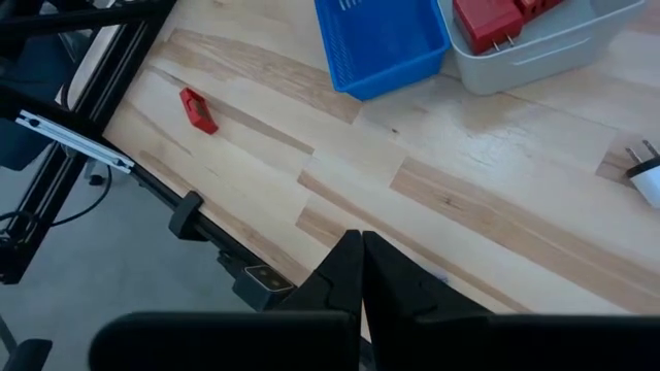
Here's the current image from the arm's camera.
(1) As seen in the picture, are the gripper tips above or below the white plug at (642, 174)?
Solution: The gripper tips appear below the white plug at (642, 174) in the picture.
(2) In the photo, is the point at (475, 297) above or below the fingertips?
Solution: The point at (475, 297) appears below the fingertips in the photo.
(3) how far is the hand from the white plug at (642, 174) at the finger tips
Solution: I estimate 0.271 m.
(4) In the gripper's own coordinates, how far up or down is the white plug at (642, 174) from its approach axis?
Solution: It's 0.024 m down.
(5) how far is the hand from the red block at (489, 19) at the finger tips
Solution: I estimate 0.304 m.
